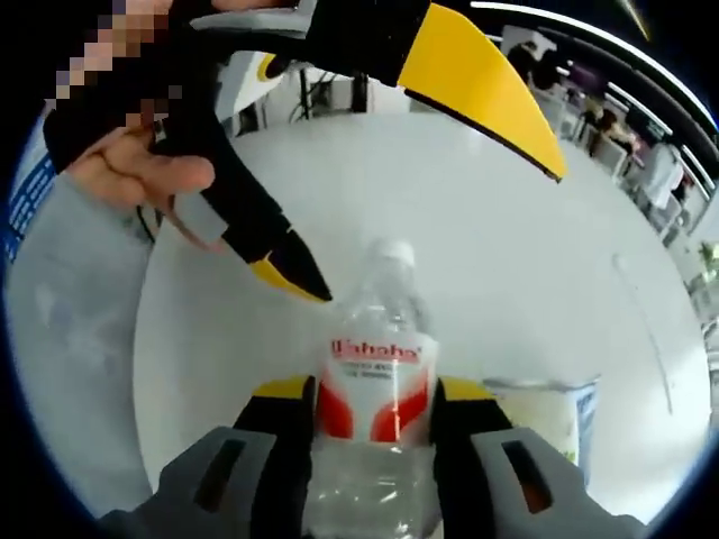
Question: What is the depth value of the white counter at column 506, row 247?
[A] 20.4 cm
[B] 12.6 cm
[C] 33.2 cm
Answer: [A] 20.4 cm

Question: Work out how far the spot at pixel column 306, row 268 is from the camera's viewpoint.
[A] 6.0 cm
[B] 12.3 cm
[C] 25.3 cm
[D] 2.9 cm
Answer: [B] 12.3 cm

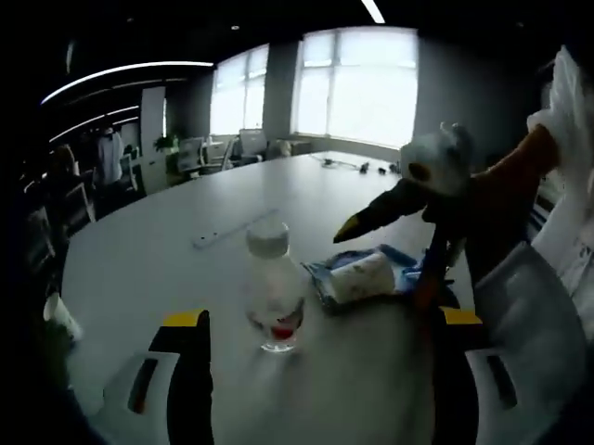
Question: What is the depth value of the blue packet at column 400, row 257?
[A] 38.3 cm
[B] 78.9 cm
[C] 18.6 cm
Answer: [A] 38.3 cm

Question: Work out how far the patterned paper cup at column 363, row 275 is from the camera's viewpoint.
[A] 14.2 cm
[B] 26.4 cm
Answer: [B] 26.4 cm

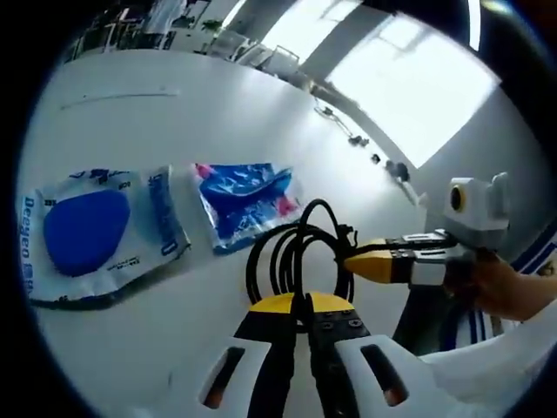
Question: What is the depth value of the spot at pixel column 217, row 139?
[A] 25.5 cm
[B] 43.1 cm
Answer: [A] 25.5 cm

Question: Work out how far the blue tissue pack at column 244, row 202 is from the camera's viewpoint.
[A] 19.3 cm
[B] 9.6 cm
Answer: [A] 19.3 cm

